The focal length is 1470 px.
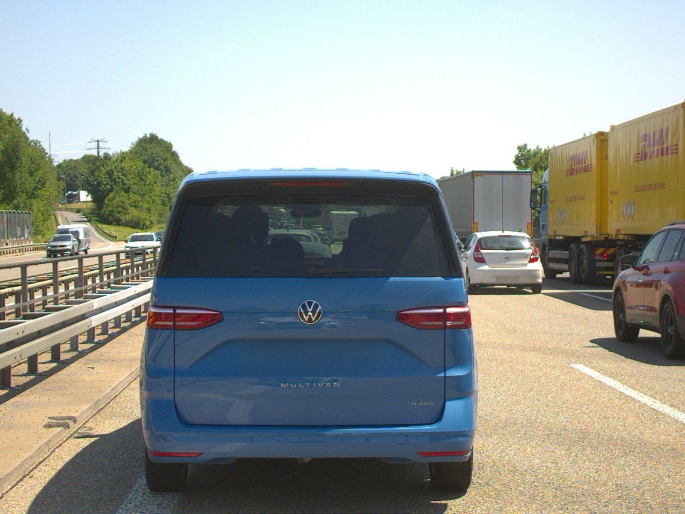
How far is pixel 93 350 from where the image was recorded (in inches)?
677

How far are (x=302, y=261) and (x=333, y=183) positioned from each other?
1.51 feet

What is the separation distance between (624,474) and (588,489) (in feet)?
2.27

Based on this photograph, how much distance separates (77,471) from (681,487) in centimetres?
375

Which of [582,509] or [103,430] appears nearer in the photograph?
[582,509]

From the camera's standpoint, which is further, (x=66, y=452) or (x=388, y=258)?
(x=66, y=452)

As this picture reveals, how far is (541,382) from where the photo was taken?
14785mm

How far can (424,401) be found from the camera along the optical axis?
7.76m

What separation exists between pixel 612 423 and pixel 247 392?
4.88 meters

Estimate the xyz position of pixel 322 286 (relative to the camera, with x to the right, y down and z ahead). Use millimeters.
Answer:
(-107, 154, 7696)

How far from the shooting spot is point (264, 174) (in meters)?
8.04

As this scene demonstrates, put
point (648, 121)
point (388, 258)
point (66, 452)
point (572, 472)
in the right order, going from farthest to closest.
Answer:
1. point (648, 121)
2. point (66, 452)
3. point (572, 472)
4. point (388, 258)

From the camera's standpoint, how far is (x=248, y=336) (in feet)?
25.3

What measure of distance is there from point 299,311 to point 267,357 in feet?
1.03

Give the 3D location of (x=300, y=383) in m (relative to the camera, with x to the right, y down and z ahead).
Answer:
(-0.22, 0.66, 7.70)

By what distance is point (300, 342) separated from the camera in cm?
769

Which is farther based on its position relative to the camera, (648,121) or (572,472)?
(648,121)

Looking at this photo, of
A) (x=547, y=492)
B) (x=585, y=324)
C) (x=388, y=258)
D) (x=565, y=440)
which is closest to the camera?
(x=388, y=258)

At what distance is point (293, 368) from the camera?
7.87 meters

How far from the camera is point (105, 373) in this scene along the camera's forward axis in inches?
586

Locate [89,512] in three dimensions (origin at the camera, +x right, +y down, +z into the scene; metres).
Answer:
(-1.39, 1.39, 8.02)

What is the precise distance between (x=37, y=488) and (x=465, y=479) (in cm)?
261

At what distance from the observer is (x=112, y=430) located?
36.7 feet
